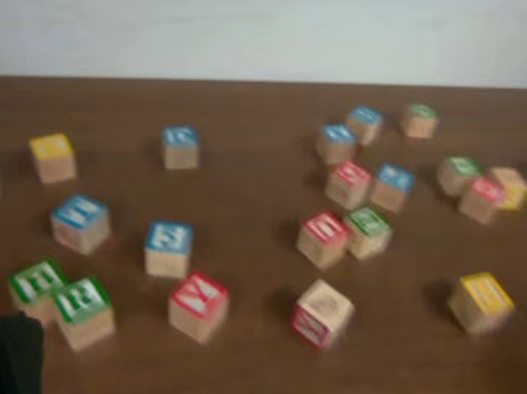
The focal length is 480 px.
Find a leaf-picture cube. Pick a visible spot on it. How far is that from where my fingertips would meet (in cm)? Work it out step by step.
Where the fingertips would meet: at (273, 335), depth ≈ 9.5 cm
Leaf-picture cube: at (81, 217), depth ≈ 37.7 cm
Ahead = object depth − fingertip depth = 37.7 − 9.5 = 28.2 cm
Right of the fingertips ≈ -15.4 cm
Down from the fingertips ≈ 0.7 cm
Straight-line distance = √(ahead² + right² + down²) = √(28.2² + (-15.4)² + 0.7²) = 32.1 cm
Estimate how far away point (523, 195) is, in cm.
50.4
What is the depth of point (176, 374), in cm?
32.3
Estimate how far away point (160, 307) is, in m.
0.361
